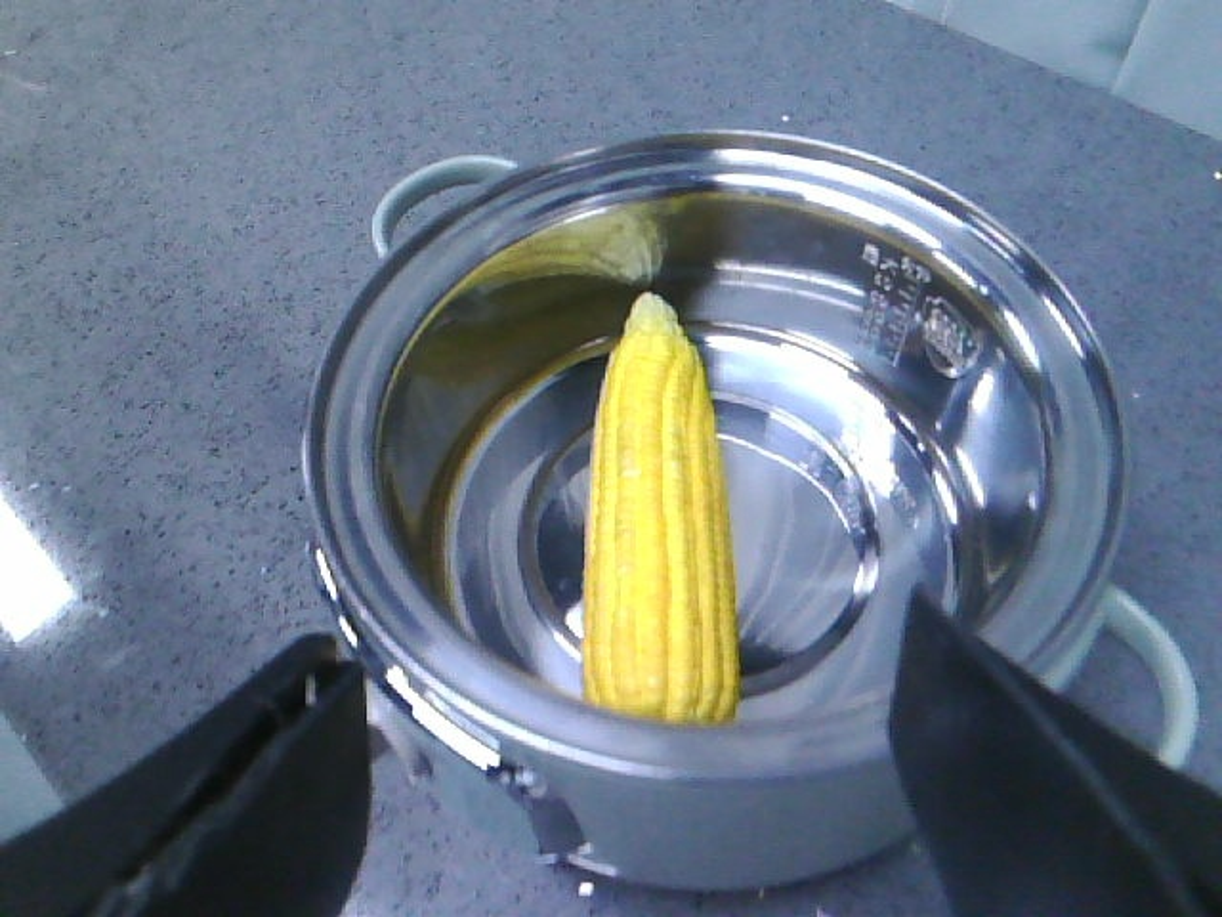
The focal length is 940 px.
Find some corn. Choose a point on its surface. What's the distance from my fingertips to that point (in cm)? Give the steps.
Where the fingertips would meet: pixel (628, 694), depth ≈ 11.7 cm
Corn: pixel (659, 518), depth ≈ 30.0 cm
Ahead = object depth - fingertip depth = 30.0 - 11.7 = 18.3 cm
Right of the fingertips ≈ 1.5 cm
Down from the fingertips ≈ -0.6 cm
Straight-line distance = sqrt(ahead^2 + right^2 + down^2) = sqrt(18.3^2 + 1.5^2 + (-0.6)^2) = 18.4 cm
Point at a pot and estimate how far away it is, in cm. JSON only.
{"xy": [812, 526], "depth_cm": 36.0}
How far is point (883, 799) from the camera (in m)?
0.240
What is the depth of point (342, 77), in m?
0.607
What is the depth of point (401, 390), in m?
0.306
